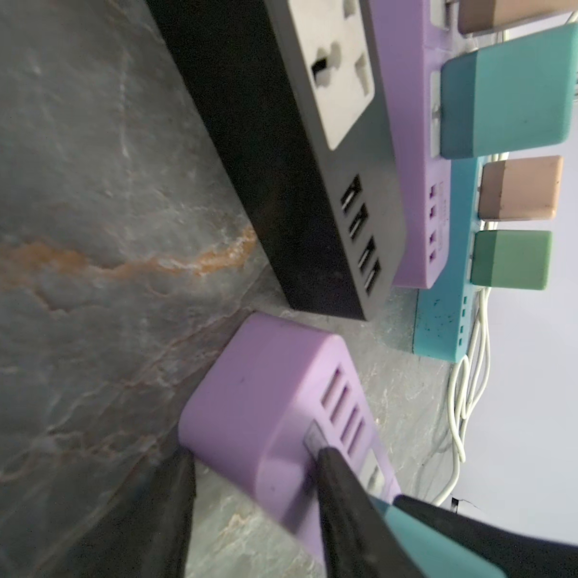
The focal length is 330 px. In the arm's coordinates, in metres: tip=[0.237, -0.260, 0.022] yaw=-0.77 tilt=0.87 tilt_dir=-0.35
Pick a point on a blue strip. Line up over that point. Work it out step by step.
Blue strip: at (445, 325)
Going straight down, the gripper lands at: (246, 471)
Error right in the picture ~ 0.221 m
Error up in the picture ~ -0.003 m
Picture right, in the arm's axes = (cos(yaw), sin(yaw)) = (cos(-0.77), sin(-0.77)) = (0.718, -0.696)
Picture up, in the arm's axes = (-sin(yaw), cos(yaw)) = (0.696, 0.718)
Move = error right * picture right + error up * picture up = 0.221 * (0.718, -0.696) + (-0.003) * (0.696, 0.718) = (0.157, -0.156) m
Goal = tip + move = (0.237, -0.260) + (0.157, -0.156) = (0.394, -0.416) m
Length of the move = sqrt(0.157**2 + (-0.156)**2) = 0.221 m
Lined up before moving (within 0.02 m)? 0.221 >= 0.02, so no
